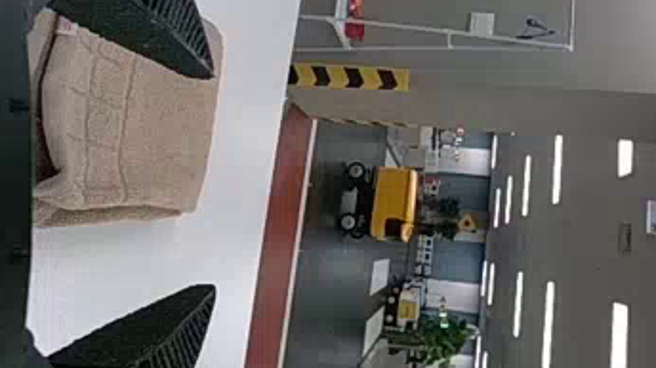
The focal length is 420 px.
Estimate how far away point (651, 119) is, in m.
2.345
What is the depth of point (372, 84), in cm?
232.6
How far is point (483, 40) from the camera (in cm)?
225.3
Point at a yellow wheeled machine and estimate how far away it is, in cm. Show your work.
Pixel: (378, 201)
Opposite edges: (375, 237), (382, 169)
Apparent size = sqrt((382 - 375)^2 + (237 - 169)^2) = 68 px
Real size: about 71.8 cm
Distance from the camera = focal length * real size / apparent size = 420 * 71.8 / 68 = 443.5 cm
